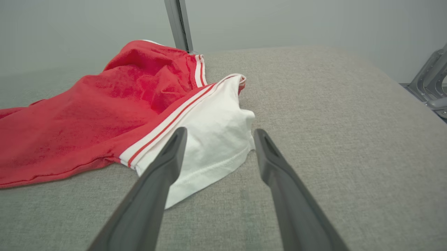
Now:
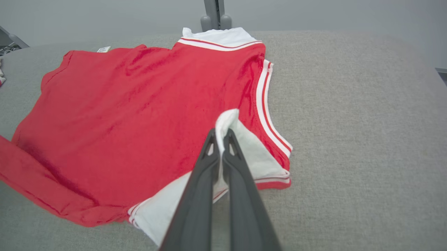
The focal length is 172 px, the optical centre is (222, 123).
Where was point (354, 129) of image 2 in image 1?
[313, 101]
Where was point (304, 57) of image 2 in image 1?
[260, 59]
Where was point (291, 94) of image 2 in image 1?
[251, 82]
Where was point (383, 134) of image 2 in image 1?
[340, 102]
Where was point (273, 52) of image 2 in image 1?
[234, 58]
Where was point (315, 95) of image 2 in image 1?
[273, 81]
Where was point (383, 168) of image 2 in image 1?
[348, 127]
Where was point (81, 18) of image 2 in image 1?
[55, 59]
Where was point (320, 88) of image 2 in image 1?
[276, 76]
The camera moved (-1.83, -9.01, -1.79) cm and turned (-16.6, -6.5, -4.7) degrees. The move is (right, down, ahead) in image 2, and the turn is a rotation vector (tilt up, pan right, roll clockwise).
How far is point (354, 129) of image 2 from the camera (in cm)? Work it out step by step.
Match in image 1: (313, 101)
Lens distortion: small
With the camera's turn undone = (313, 101) rotated by (16.6, 6.5, 4.7) degrees = (353, 53)
Shift in y = 53 − 129 = -76 px
Pixels from centre = 53 − 123 = -70 px
Depth = (focal length × move down − pixels from centre × move ahead) / shift = (172 × (-9.01) − (-70) × (-1.79)) / (-76) = (-1549.72 − 125.3) / (-76) = -1675.02 / (-76) = 22.0 cm
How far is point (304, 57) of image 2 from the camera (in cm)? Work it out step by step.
Match in image 1: (260, 59)
Lens distortion: small
With the camera's turn undone = (260, 59) rotated by (16.6, 6.5, 4.7) degrees = (299, -5)
Shift in y = -5 − 57 = -62 px
Pixels from centre = -5 − 123 = -128 px
Depth = (focal length × move down − pixels from centre × move ahead) / shift = (172 × (-9.01) − (-128) × (-1.79)) / (-62) = (-1549.72 − 229.12) / (-62) = -1778.84 / (-62) = 28.7 cm
